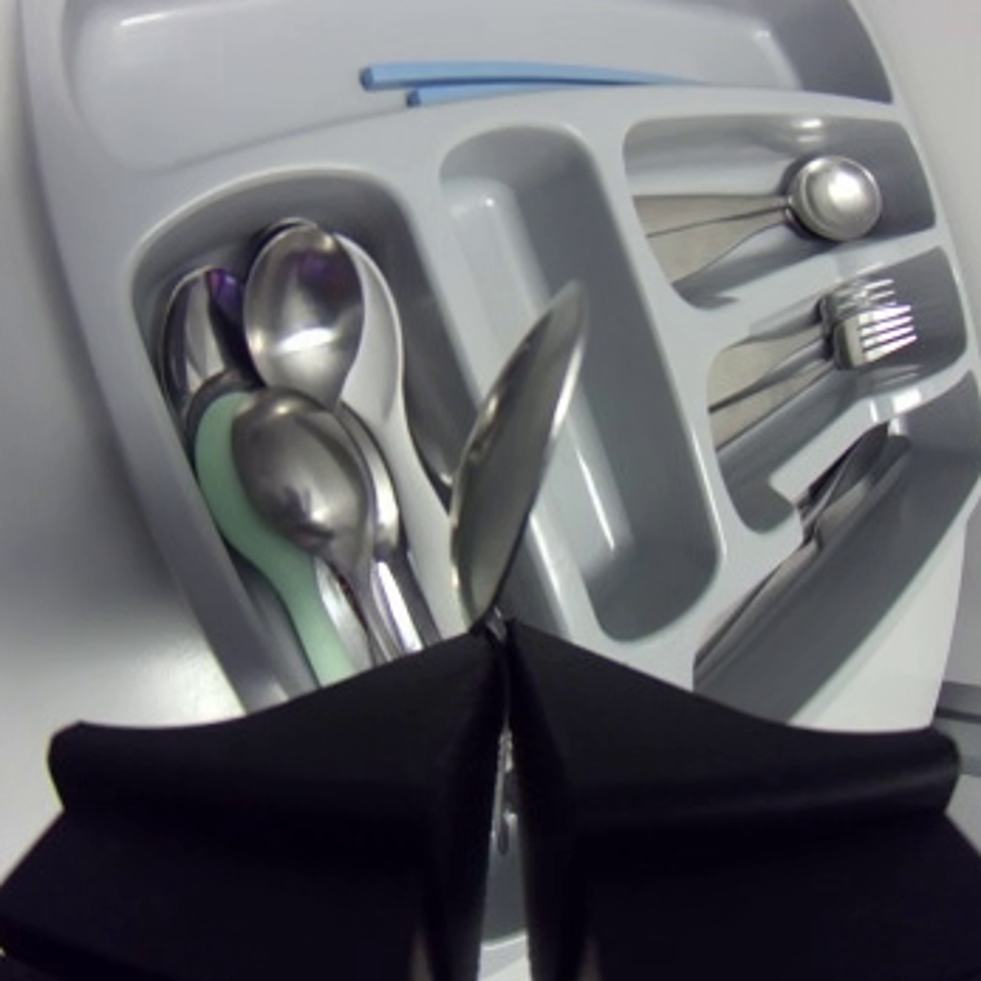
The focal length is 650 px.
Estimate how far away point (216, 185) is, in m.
0.102
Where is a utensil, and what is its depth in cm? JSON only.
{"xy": [303, 289], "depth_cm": 12.5}
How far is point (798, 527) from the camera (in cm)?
18.0
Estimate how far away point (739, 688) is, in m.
0.199
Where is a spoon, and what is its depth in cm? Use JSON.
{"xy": [303, 473], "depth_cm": 13.1}
